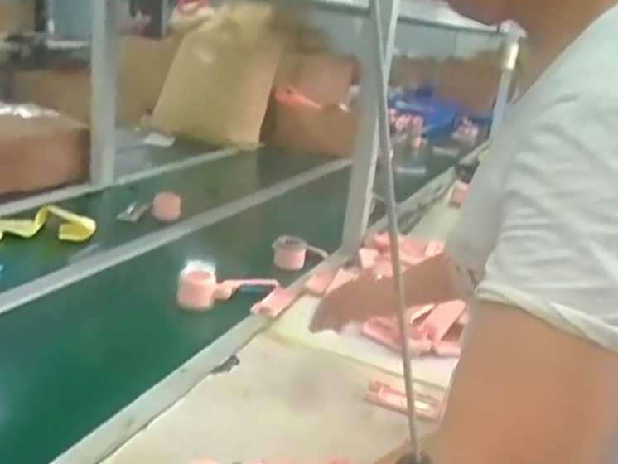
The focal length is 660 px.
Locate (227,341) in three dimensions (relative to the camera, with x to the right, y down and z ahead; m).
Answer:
(-0.118, 0.158, 0.948)

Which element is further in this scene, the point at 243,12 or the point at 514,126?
the point at 243,12

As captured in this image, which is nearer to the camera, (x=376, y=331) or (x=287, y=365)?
(x=287, y=365)

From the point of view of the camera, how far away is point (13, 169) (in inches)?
63.12

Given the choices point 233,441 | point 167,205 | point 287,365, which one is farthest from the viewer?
point 167,205

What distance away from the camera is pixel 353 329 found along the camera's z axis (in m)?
1.05

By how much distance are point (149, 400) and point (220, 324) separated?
0.949 ft

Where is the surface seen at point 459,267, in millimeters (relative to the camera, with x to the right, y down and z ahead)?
(134, 31, 584)

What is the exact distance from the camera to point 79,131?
5.739ft

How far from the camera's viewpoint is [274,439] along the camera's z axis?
0.78 m

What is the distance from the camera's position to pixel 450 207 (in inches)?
79.24

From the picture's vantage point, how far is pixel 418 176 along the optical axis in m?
2.52

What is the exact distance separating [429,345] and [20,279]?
2.456ft

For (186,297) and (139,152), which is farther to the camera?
(139,152)

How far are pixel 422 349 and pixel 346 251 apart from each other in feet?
1.47

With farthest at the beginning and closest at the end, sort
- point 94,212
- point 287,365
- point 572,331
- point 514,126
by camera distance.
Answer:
point 94,212 → point 287,365 → point 514,126 → point 572,331

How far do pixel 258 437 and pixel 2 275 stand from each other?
603mm

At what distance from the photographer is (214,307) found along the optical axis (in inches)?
43.15

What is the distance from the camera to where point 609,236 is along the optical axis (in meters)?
0.38

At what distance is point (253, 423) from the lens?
2.600 feet

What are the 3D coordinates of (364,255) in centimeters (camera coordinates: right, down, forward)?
(11.8, 5.0, 139.1)

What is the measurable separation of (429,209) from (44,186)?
110.4cm

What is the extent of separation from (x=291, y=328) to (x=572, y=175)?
2.219 ft
